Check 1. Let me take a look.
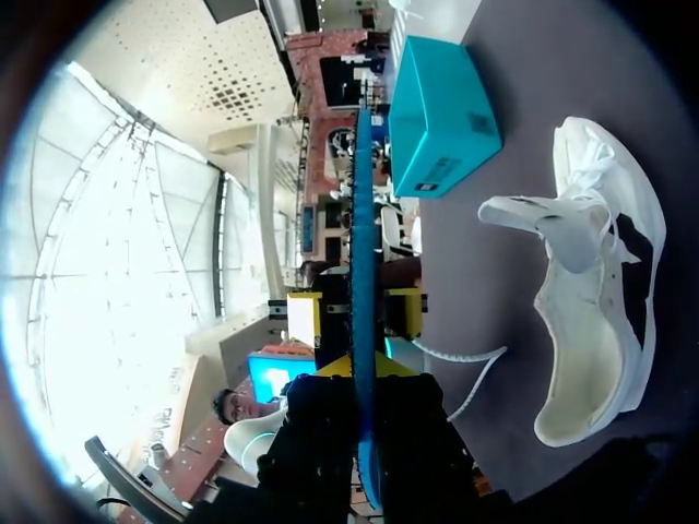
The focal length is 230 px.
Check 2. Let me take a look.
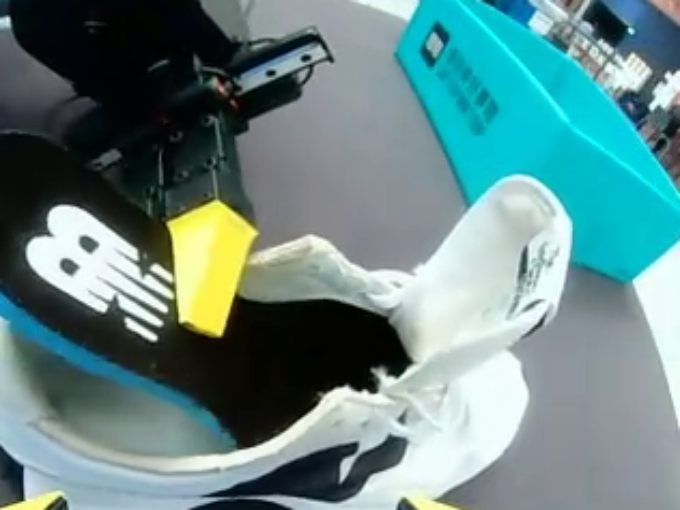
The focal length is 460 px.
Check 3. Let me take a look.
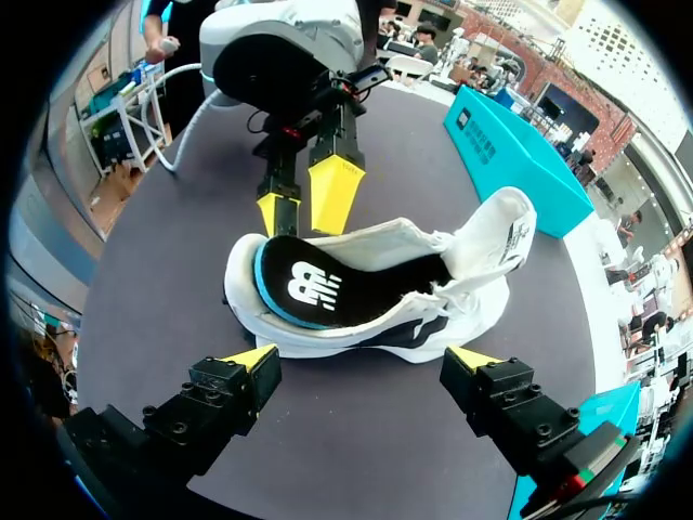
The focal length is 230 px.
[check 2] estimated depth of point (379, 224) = 0.37 m
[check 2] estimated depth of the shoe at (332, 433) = 0.14 m
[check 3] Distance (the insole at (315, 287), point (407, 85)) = 2.48 m
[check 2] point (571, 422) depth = 0.34 m
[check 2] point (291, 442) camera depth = 0.13 m
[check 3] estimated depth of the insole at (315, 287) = 0.14 m
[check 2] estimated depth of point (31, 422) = 0.11 m
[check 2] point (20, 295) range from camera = 0.07 m
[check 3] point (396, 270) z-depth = 0.18 m
